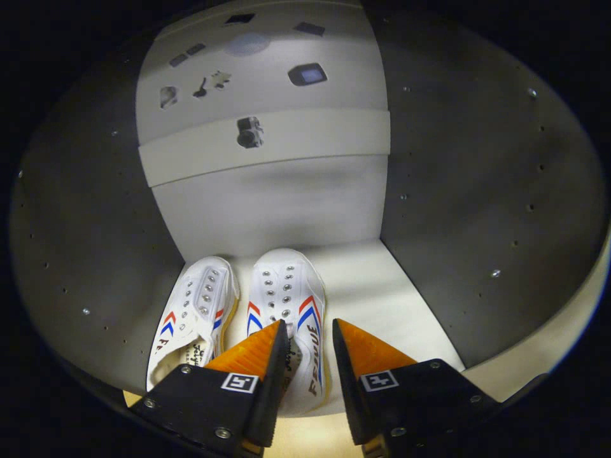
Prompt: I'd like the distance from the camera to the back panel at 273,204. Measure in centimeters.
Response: 28.9 centimeters

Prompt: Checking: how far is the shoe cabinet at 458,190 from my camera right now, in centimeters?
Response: 14.4 centimeters

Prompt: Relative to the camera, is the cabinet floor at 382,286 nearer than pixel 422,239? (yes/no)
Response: no

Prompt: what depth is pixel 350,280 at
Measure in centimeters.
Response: 26.4 centimeters

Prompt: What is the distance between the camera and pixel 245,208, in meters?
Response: 0.287 meters

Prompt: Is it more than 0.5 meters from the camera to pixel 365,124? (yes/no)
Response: no

